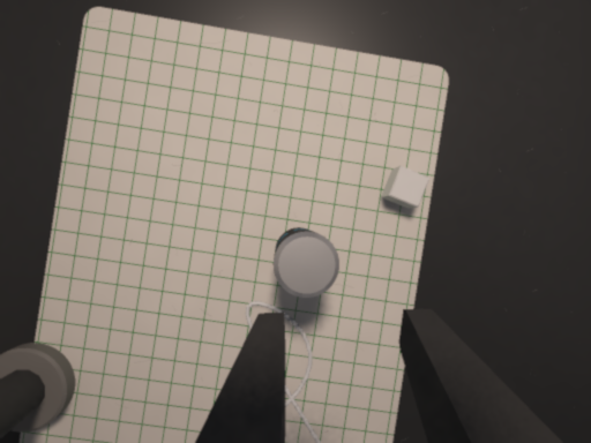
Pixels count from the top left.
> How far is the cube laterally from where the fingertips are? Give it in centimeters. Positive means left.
-11.2
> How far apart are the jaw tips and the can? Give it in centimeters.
22.1
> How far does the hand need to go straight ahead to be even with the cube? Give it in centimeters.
31.5
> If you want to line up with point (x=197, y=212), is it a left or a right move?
left
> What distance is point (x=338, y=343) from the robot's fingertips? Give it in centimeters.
37.9
